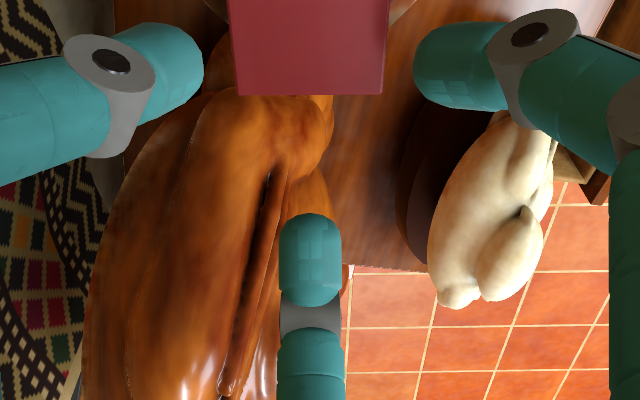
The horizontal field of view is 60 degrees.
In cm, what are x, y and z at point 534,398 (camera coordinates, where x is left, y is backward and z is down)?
(-94.6, -244.2, 87.5)

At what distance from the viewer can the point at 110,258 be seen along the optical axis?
0.272m

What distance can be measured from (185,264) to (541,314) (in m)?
2.054

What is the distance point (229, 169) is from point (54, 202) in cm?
21.5

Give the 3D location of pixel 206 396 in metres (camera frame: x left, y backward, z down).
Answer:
(0.045, -0.222, 0.079)

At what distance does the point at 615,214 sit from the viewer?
0.086 meters

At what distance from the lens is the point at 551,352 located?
7.250 feet

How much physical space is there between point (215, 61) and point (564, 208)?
1564mm

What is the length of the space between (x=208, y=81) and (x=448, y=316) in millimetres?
1826

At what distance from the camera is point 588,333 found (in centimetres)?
213.2

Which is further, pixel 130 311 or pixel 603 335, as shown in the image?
pixel 603 335

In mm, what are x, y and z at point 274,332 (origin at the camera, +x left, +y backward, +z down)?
(22, -264, 63)

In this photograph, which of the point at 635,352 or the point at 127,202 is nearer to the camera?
the point at 635,352

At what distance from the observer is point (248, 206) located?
0.261m

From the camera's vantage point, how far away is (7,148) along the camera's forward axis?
0.095 m

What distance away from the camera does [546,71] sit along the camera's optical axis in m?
0.112

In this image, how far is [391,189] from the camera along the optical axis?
1.739 ft

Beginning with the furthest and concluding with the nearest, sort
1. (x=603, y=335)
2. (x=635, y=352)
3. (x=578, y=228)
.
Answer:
(x=603, y=335) > (x=578, y=228) > (x=635, y=352)

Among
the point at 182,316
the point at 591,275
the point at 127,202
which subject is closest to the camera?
the point at 182,316

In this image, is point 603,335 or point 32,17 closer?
point 32,17

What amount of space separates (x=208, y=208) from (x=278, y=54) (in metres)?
0.106

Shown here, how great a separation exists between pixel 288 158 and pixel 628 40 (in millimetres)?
507

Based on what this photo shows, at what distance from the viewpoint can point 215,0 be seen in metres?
0.179
